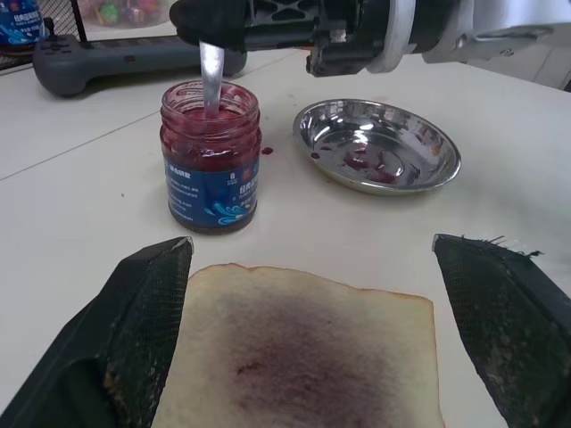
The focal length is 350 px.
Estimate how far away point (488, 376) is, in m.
0.076
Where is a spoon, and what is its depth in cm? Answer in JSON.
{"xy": [210, 74], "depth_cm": 18.4}
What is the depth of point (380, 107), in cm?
34.4
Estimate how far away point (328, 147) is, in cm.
31.7
